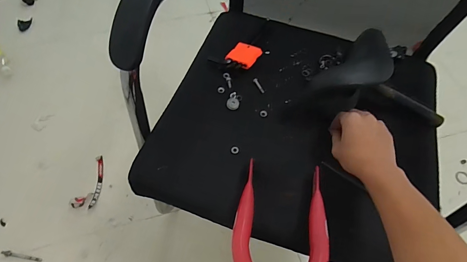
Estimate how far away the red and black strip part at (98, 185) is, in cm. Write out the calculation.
Edge pixels: (101, 155), (93, 206)
Real size ≈ 16.0 cm
Apparent size = sqrt((101 - 93)^2 + (206 - 155)^2) = 52 px
Focal length ≈ 310 px
Distance = focal length * real size / apparent size = 310 * 16.0 / 52 = 95.4 cm
